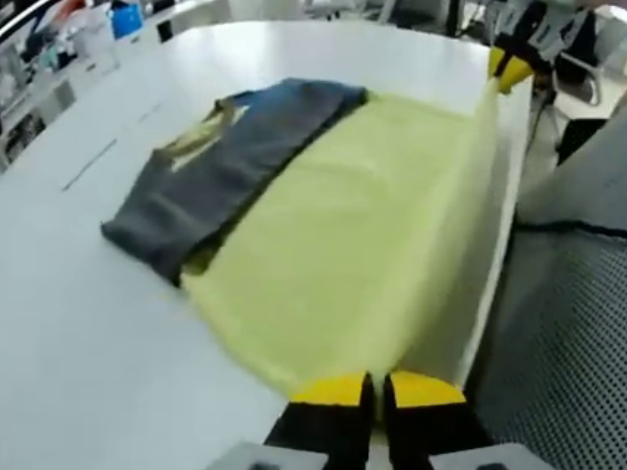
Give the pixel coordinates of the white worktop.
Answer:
(53, 335)

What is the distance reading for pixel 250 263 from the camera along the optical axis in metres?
0.236

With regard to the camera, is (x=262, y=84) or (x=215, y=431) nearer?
(x=215, y=431)

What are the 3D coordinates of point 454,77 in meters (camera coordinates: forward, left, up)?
(0.409, -0.210, 0.253)

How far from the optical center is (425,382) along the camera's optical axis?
0.094 metres

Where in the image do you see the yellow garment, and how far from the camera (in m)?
(348, 238), 0.238 m

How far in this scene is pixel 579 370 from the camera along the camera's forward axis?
10.7 centimetres

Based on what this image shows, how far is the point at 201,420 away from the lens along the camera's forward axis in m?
0.169

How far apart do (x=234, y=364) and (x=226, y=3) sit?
3.141 metres

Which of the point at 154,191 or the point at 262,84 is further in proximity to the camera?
the point at 262,84

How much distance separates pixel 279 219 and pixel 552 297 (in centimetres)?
21.7

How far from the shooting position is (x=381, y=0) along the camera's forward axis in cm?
185.9

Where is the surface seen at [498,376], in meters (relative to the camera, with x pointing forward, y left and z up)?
(0.160, -0.115, -0.093)

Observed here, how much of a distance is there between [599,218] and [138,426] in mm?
350

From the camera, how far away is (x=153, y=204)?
297mm

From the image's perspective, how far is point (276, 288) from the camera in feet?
0.720

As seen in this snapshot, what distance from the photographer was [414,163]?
0.281m

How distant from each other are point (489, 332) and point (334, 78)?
1.336 feet

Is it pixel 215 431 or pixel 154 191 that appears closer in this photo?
pixel 215 431
